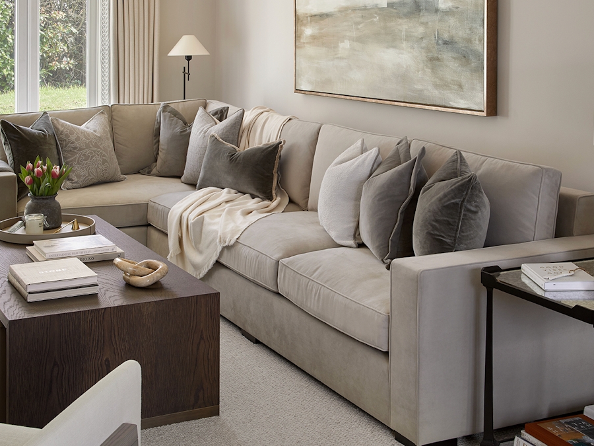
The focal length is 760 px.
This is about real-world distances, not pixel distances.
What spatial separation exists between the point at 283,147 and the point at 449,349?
207 cm

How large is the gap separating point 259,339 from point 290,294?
0.45 meters

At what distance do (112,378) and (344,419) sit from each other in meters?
1.23

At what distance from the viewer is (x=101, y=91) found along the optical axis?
598 cm

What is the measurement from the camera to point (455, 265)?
7.79 feet

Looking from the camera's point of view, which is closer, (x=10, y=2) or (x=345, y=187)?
(x=345, y=187)

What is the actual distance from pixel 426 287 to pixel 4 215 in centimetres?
265

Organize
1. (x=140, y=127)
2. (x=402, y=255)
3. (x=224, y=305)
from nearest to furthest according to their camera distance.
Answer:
1. (x=402, y=255)
2. (x=224, y=305)
3. (x=140, y=127)

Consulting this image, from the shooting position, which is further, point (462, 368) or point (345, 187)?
point (345, 187)

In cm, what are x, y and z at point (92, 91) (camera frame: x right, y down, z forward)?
(-159, -102, 596)

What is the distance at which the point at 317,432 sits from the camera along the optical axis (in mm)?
2617

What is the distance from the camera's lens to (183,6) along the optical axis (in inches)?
241

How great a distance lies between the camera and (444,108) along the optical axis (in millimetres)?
3654

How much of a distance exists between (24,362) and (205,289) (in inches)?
25.5

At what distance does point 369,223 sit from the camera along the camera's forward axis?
10.1ft

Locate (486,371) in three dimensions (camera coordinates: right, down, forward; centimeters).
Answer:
(59, 46, 237)

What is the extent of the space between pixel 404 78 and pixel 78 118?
2.24m

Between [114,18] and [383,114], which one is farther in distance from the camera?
[114,18]

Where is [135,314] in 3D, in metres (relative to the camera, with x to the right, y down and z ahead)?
(-0.53, 0.30, 2.51)

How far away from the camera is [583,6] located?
2933 millimetres

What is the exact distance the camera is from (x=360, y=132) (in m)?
3.76

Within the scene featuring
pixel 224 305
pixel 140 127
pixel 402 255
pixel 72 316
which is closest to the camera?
pixel 72 316

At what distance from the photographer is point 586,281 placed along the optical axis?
2.13 meters
